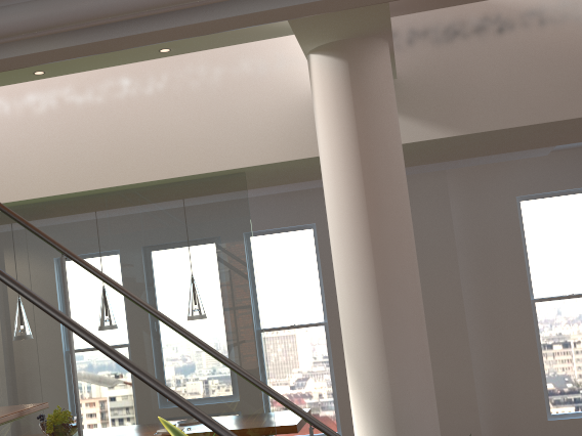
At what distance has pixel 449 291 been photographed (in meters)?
8.76

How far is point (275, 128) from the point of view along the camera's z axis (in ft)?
14.4

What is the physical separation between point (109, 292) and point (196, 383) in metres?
0.65

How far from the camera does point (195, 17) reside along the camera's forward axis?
212 centimetres

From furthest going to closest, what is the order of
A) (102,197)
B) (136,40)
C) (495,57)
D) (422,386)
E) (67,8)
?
1. (102,197)
2. (495,57)
3. (422,386)
4. (136,40)
5. (67,8)

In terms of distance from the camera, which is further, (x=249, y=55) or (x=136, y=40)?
(x=249, y=55)

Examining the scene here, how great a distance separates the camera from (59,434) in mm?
4574

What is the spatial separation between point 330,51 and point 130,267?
5.52ft

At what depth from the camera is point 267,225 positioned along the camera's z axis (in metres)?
9.18

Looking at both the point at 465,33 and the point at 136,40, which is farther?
the point at 465,33

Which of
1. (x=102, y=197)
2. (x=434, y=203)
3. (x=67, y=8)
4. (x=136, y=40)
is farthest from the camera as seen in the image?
(x=434, y=203)

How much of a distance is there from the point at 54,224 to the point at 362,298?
1.94 m

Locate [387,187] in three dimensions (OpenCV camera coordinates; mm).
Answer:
(365, -114, 3495)

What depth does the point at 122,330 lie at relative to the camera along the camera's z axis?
4.57 m

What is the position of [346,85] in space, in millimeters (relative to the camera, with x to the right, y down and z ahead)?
(211, -507, 3518)

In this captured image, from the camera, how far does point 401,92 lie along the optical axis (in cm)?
432

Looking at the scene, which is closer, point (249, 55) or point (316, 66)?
point (316, 66)

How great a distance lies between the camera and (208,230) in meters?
4.55

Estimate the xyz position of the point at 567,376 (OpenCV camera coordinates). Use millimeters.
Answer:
(2590, 1494, 8762)

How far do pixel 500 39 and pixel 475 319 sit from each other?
4970mm

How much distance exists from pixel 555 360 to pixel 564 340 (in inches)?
8.2

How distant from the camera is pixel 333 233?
3.56m

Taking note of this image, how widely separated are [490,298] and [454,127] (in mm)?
4847
